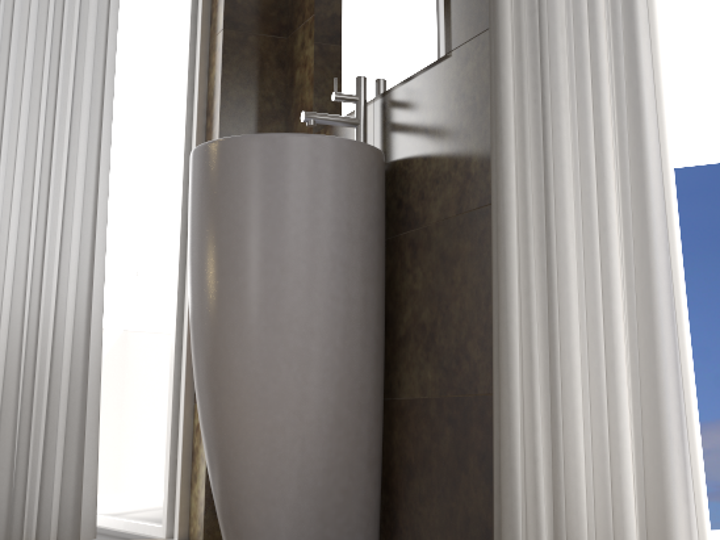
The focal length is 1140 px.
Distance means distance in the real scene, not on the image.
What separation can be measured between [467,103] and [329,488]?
84cm

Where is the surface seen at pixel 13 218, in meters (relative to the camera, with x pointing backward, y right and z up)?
(-2.98, -0.91, 0.14)

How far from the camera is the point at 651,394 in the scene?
1674 millimetres

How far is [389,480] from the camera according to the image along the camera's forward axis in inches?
101

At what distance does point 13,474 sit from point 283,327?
3.06 feet

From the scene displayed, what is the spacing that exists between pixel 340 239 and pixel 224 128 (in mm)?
964

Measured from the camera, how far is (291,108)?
10.8 ft

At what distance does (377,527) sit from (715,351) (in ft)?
47.0

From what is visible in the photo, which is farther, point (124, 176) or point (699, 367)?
point (699, 367)

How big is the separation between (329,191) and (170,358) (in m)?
1.16

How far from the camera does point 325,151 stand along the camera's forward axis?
95.8 inches

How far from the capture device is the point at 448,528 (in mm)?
2321

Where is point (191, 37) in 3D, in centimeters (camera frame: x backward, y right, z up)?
(-346, -53, 72)

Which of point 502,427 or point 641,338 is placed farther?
point 502,427

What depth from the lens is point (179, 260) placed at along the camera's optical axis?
3.37 meters

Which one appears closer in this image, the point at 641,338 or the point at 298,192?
the point at 641,338

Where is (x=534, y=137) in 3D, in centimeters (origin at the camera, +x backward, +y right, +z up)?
(-199, 31, 23)

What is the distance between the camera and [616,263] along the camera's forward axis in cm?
181

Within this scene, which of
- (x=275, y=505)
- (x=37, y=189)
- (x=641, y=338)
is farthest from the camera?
(x=37, y=189)

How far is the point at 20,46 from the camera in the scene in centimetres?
301

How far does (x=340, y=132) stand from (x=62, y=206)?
2.54 feet

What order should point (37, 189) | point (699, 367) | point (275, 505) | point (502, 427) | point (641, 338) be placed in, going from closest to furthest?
point (641, 338) → point (502, 427) → point (275, 505) → point (37, 189) → point (699, 367)

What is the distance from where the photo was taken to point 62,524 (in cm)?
290
